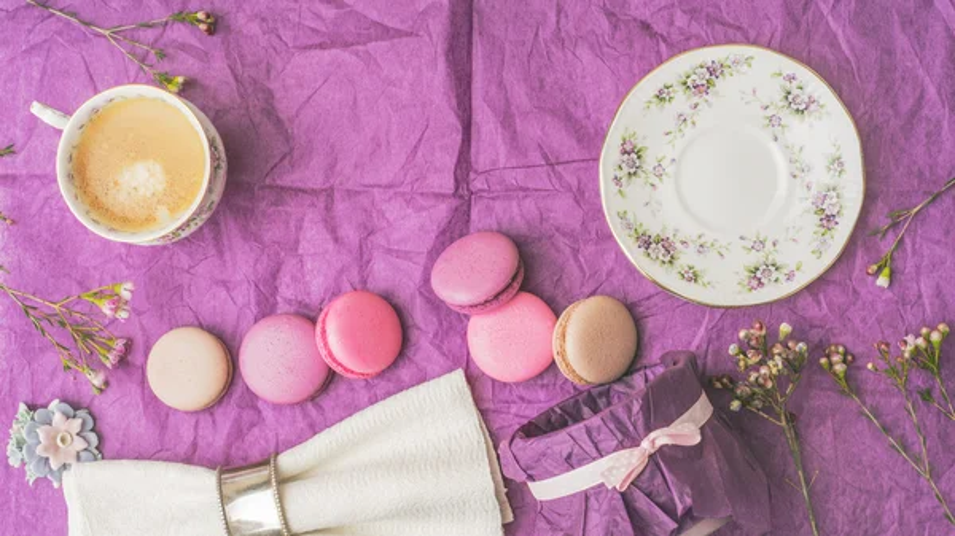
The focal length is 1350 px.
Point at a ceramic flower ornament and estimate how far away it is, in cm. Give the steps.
Position in the image: (51, 441)
Opposite edges: (7, 450), (94, 433)
Span in pixels = √((94 - 7)² + (450 - 433)²) = 89 px
Actual span ≈ 4.9 cm
Distance = focal length × actual span / span in pixels = 1350 × 4.9 / 89 = 74.3 cm
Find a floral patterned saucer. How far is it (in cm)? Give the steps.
Position in the image: (731, 175)
Opposite edges: (604, 143), (858, 207)
Span in pixels = √((858 - 604)² + (207 - 143)²) = 262 px
Actual span ≈ 13.5 cm
Distance = focal length × actual span / span in pixels = 1350 × 13.5 / 262 = 69.6 cm
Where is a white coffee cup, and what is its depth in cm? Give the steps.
Position in the image: (74, 139)
Opposite edges: (31, 110), (218, 199)
Span in pixels = √((218 - 31)² + (199 - 110)²) = 207 px
Actual span ≈ 10.7 cm
Distance = focal length × actual span / span in pixels = 1350 × 10.7 / 207 = 69.8 cm
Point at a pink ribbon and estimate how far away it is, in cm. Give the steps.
Position in the image: (627, 458)
Opposite edges: (538, 500), (712, 414)
Span in pixels = √((712 - 538)² + (500 - 414)²) = 194 px
Actual span ≈ 9.4 cm
Distance = focal length × actual span / span in pixels = 1350 × 9.4 / 194 = 65.4 cm
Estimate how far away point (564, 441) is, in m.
0.656
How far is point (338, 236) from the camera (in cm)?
72.9
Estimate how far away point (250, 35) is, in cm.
73.5
